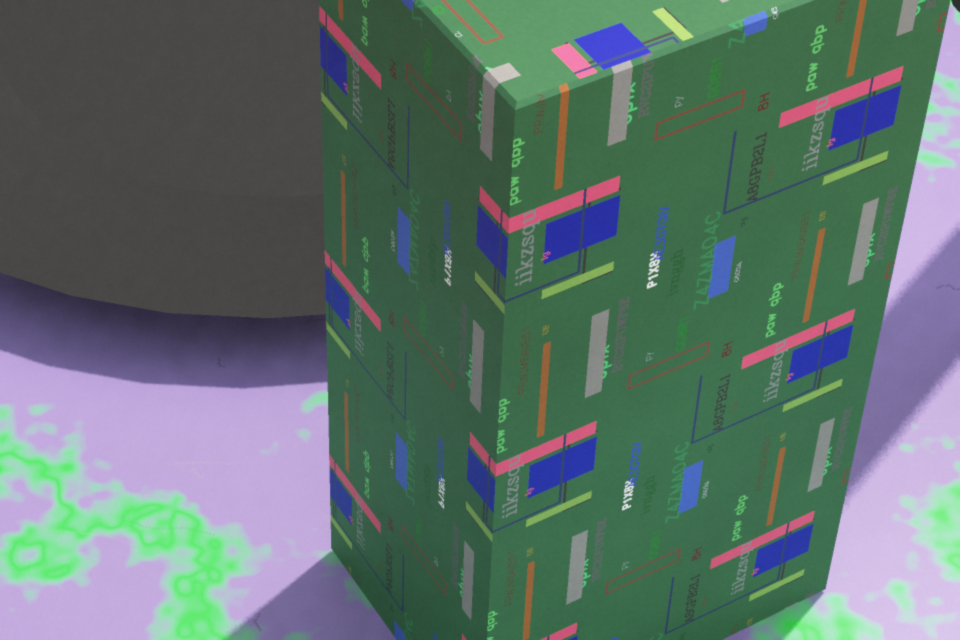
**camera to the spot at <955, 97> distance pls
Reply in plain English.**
The camera's distance to the spot at <955, 97> comes out to 641 mm.

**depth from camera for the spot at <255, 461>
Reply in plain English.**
The picture puts the spot at <255, 461> at a depth of 540 mm.

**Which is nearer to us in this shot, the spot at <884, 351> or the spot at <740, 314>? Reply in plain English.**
Of the spot at <740, 314> and the spot at <884, 351>, the one nearer the lens is the spot at <740, 314>.

